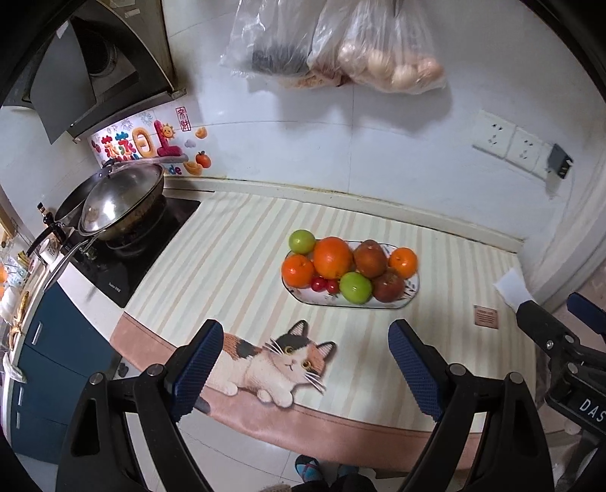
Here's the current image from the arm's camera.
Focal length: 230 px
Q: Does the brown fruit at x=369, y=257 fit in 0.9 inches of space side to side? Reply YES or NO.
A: NO.
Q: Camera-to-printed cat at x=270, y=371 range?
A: 14.2 inches.
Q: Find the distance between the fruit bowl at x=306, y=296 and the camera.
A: 17.1 inches.
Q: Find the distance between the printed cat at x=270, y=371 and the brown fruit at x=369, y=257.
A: 10.2 inches.
